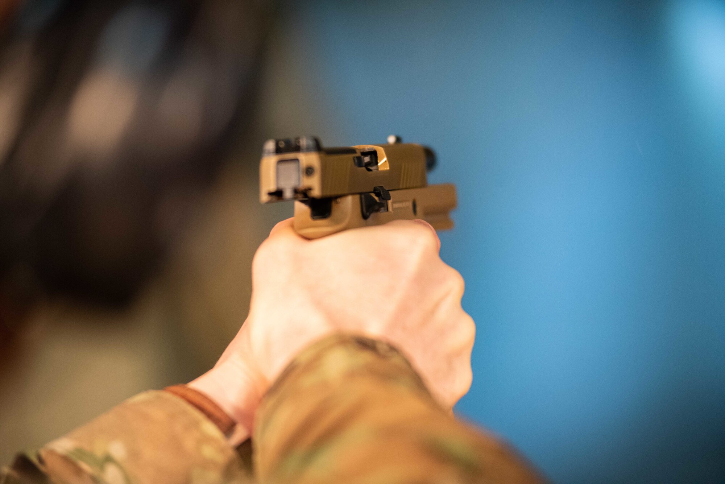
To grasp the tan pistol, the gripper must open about 38 mm.
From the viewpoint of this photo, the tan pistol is 315 mm away.
